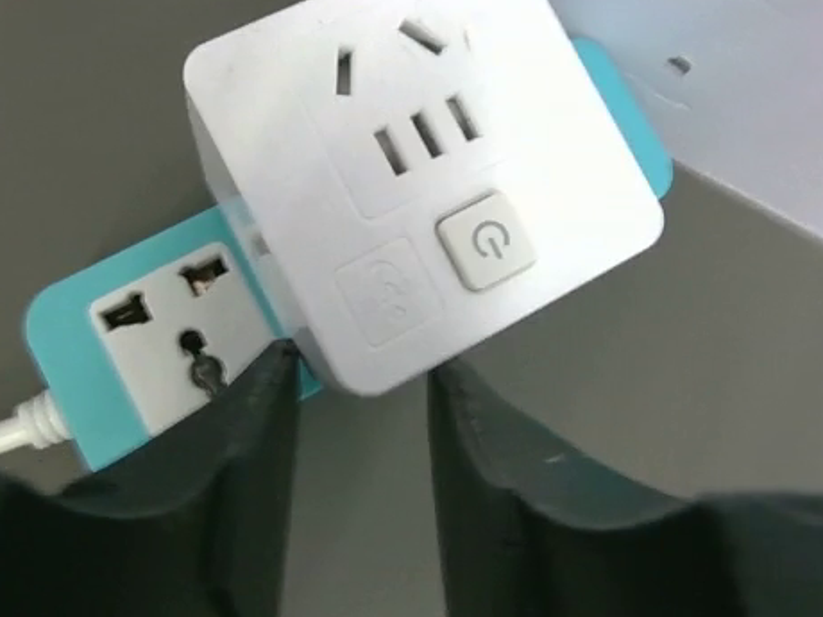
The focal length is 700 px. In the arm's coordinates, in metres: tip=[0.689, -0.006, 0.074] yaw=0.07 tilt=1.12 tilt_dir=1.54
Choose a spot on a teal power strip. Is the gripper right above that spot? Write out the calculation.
Teal power strip: pixel (133, 356)
Going straight down, the gripper lands at: (362, 357)
Offset right in the picture ≈ -0.049 m
Offset up in the picture ≈ 0.000 m
Picture right, in the arm's axes = (cos(yaw), sin(yaw)) = (cos(0.07), sin(0.07)) = (0.998, 0.070)
Picture up, in the arm's axes = (-sin(yaw), cos(yaw)) = (-0.070, 0.998)
Move = offset right × picture right + offset up × picture up = -0.049 × (0.998, 0.070) + 0.000 × (-0.070, 0.998) = (-0.049, -0.003) m
Goal = tip + move = (0.689, -0.006) + (-0.049, -0.003) = (0.640, -0.009) m
Distance to move = √((-0.049)² + (-0.003)²) = 0.049 m
Lined up (within 0.02 m)? 0.049 ≥ 0.02, so no
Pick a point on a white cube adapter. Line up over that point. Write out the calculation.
White cube adapter: pixel (421, 161)
Going straight down, the gripper lands at: (362, 357)
Offset right in the picture ≈ 0.000 m
Offset up in the picture ≈ 0.024 m
Picture right, in the arm's axes = (cos(yaw), sin(yaw)) = (cos(0.07), sin(0.07)) = (0.998, 0.070)
Picture up, in the arm's axes = (-sin(yaw), cos(yaw)) = (-0.070, 0.998)
Move = offset right × picture right + offset up × picture up = 0.000 × (0.998, 0.070) + 0.024 × (-0.070, 0.998) = (-0.002, 0.024) m
Goal = tip + move = (0.689, -0.006) + (-0.002, 0.024) = (0.687, 0.018) m
Distance to move = √((-0.002)² + 0.024²) = 0.024 m
Already lined up (within 0.02 m)? 0.024 ≥ 0.02, so no
